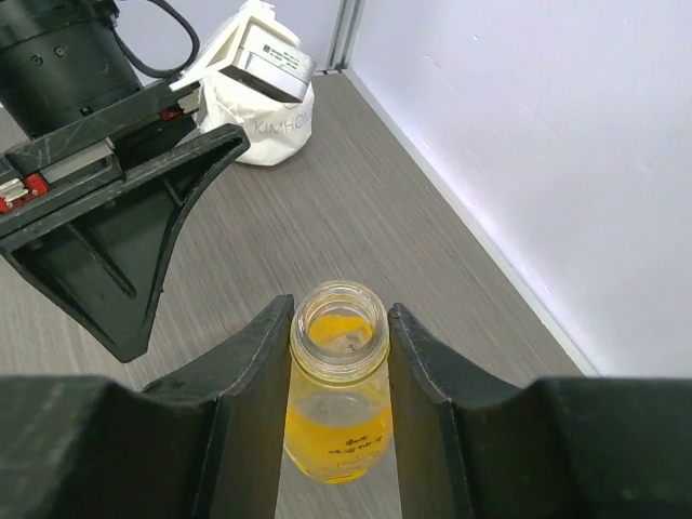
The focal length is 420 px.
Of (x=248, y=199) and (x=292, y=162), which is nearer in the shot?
(x=248, y=199)

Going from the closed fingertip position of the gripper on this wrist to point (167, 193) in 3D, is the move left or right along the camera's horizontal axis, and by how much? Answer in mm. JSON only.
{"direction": "left", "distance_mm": 73}

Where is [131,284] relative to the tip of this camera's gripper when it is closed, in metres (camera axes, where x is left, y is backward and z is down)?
(0.093, -0.038, -0.006)

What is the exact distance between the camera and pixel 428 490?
2.82 inches

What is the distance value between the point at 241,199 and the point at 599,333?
0.459 meters

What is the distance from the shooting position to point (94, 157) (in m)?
0.177

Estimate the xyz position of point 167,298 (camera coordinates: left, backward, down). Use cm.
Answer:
(17.9, -41.9, 4.0)

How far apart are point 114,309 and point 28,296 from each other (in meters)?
0.276

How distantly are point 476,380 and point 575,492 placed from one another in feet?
0.160

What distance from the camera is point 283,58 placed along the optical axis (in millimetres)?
210

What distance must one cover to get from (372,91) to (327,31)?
0.128 metres

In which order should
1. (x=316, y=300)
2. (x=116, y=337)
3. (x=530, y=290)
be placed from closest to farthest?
(x=316, y=300)
(x=116, y=337)
(x=530, y=290)

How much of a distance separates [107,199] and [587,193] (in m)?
0.475

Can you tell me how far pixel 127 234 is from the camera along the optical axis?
0.583ft

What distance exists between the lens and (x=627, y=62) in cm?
40.1

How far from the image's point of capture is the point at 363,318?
139 mm

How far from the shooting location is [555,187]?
49.9 centimetres

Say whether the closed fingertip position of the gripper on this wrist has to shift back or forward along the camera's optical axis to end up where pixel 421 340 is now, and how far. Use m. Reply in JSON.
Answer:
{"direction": "back", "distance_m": 0.045}

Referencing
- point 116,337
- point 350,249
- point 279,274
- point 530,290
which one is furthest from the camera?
point 530,290

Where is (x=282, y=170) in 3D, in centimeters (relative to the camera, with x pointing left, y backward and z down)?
(8.5, -55.8, -11.7)

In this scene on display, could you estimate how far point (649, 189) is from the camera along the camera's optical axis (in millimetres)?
415

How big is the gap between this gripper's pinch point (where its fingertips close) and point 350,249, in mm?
362

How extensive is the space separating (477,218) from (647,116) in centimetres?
24.1

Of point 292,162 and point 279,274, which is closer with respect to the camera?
point 279,274

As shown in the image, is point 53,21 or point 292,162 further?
point 292,162

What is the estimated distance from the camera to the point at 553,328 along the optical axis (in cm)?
52.3

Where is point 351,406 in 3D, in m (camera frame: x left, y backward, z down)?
(-0.001, -0.142, 0.050)
